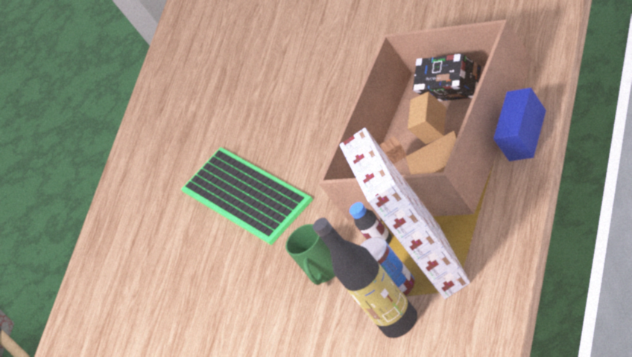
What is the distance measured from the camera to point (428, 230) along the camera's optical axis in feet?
11.216

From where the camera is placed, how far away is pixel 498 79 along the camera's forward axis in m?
3.735

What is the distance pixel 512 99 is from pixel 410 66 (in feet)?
1.217

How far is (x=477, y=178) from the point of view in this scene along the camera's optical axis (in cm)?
365.2

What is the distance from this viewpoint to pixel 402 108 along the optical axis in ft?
12.973

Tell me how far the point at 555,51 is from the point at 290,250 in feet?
2.215

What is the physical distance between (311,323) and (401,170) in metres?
0.381

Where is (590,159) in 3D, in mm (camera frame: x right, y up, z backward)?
(674, 47, -4637)

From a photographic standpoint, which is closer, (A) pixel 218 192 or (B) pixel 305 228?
(B) pixel 305 228

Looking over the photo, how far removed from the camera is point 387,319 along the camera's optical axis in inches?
137.31

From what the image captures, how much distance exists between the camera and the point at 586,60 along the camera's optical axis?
4884 millimetres

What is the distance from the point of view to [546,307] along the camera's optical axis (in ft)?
14.409

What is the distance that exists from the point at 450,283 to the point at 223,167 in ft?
2.608

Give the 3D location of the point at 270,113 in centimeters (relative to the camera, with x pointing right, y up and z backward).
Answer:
(-10.2, 14.5, -419.2)

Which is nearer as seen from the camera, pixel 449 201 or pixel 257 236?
pixel 449 201

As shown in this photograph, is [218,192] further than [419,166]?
Yes

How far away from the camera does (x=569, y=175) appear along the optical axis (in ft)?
15.217
